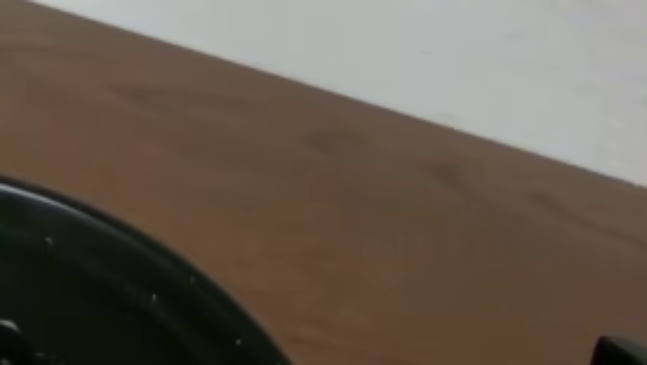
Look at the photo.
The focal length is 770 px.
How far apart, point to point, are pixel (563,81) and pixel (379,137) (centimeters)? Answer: Approximately 14.8 cm
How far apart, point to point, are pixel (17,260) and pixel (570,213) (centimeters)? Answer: Approximately 39.7 cm
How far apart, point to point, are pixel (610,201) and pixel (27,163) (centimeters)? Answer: Approximately 43.7 cm
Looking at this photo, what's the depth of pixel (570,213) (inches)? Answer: Approximately 23.1 in
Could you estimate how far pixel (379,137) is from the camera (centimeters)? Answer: Approximately 59.2 cm
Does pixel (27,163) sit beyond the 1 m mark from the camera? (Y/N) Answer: N
